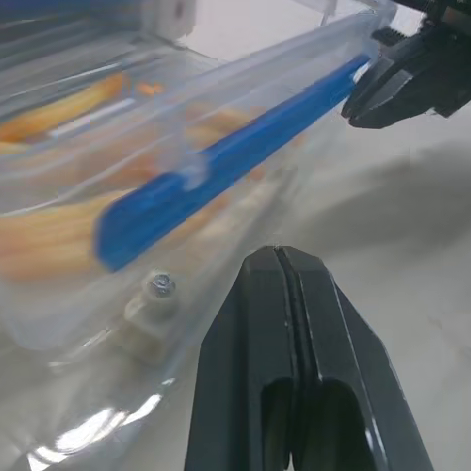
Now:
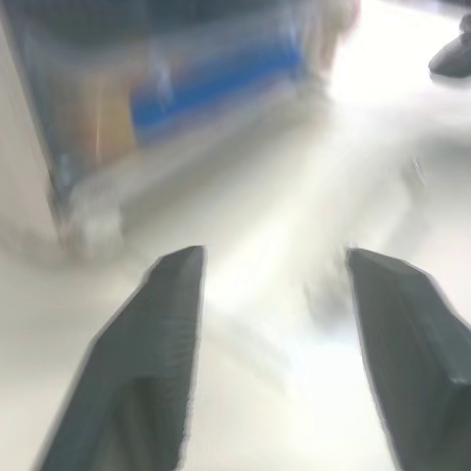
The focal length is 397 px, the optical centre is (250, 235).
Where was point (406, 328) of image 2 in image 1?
on the gripper
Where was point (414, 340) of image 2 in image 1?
on the gripper
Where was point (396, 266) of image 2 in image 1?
on the gripper
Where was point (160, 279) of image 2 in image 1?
on the gripper
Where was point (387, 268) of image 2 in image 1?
on the gripper
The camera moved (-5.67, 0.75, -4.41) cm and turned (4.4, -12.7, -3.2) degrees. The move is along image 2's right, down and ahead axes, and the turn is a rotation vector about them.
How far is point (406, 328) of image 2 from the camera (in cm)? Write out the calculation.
Same point in image 1: it moves with the camera, so can't triangulate
Estimated depth ≈ 6.7 cm
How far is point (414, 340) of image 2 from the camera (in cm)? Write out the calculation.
Same point in image 1: it moves with the camera, so can't triangulate
Estimated depth ≈ 6.5 cm
